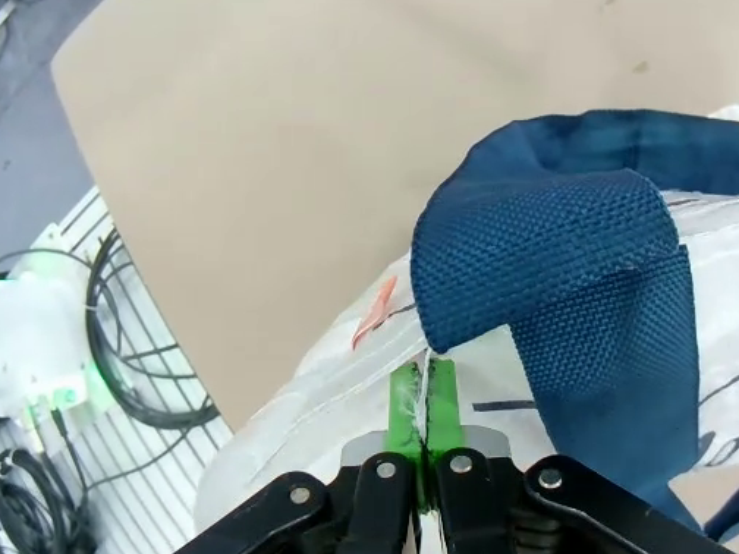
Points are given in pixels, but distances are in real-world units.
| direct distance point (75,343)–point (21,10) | 190.9cm. |
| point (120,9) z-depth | 43.7cm. |
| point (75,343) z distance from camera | 57.0cm. |
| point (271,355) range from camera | 39.5cm. |
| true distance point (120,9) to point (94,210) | 26.7cm. |
